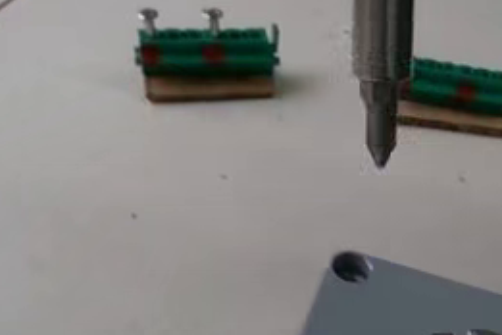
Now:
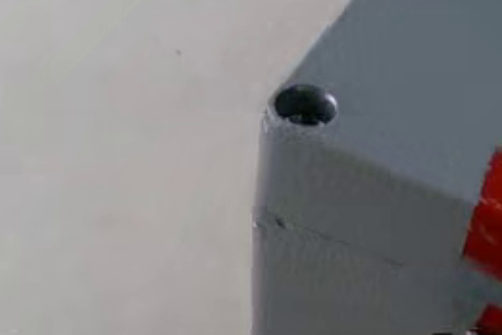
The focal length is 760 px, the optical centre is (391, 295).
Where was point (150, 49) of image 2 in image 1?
[102, 328]
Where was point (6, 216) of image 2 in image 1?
out of view
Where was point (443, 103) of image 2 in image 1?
out of view
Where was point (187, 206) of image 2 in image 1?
out of view
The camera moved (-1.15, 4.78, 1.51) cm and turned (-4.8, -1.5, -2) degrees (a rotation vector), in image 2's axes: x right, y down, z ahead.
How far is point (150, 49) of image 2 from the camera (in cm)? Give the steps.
Match in image 1: (102, 328)
Lens distortion: small
Corrected for the turn = (102, 328) rotated by (4.8, 1.5, 2) degrees = (125, 255)
Parallax in y = 255 - 49 = 206 px
Pixels from centre = 255 - 295 = -40 px
Depth = (focal length * move down - pixels from centre * move ahead) / parallax = (760 * 4.78 - (-40) * 1.51) / 206 = (3632.8 - (-60.4)) / 206 = 3693.2 / 206 = 17.9 cm
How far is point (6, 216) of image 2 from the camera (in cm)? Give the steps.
Match in image 1: out of view, so can't triangulate
Depth ~ 14.2 cm
